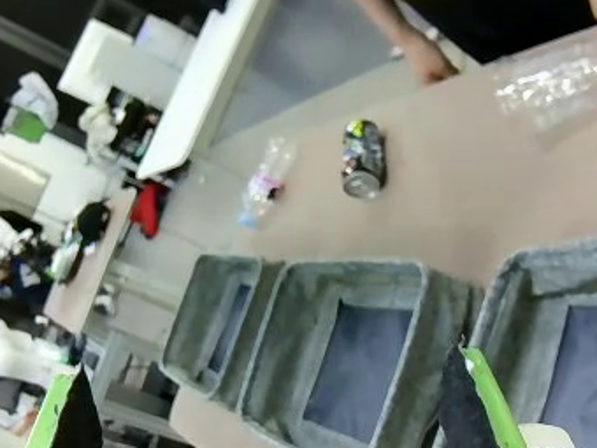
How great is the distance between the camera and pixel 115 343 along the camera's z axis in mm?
2334

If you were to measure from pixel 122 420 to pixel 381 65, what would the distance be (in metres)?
1.963

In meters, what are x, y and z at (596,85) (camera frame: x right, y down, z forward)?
(0.302, -0.136, 0.593)

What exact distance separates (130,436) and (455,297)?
91.30 inches

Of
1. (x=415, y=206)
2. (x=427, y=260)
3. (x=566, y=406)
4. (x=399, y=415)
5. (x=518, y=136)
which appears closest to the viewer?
(x=566, y=406)

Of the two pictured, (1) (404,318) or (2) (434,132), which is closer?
(1) (404,318)

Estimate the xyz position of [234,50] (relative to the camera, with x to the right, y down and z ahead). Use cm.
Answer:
(-21.8, -60.4, 217.9)

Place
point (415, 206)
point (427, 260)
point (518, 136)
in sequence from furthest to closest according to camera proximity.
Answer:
point (415, 206)
point (427, 260)
point (518, 136)

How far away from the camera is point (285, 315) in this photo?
2.700ft

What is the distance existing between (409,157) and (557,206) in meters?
0.287

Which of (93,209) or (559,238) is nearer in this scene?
(559,238)

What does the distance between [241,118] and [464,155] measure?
3.847m

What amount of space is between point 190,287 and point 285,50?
3373mm

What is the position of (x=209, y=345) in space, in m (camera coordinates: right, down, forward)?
(-0.156, 0.216, 1.126)

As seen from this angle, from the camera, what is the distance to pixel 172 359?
1.105 metres

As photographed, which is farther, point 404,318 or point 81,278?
point 81,278

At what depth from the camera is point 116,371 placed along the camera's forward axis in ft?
7.626

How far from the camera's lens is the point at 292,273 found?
82.2cm

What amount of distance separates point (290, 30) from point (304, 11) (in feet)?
0.670

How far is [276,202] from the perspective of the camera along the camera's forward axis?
3.803 ft

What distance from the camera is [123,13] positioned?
5.566 m

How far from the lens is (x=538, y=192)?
0.613m

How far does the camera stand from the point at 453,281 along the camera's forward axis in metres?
0.609
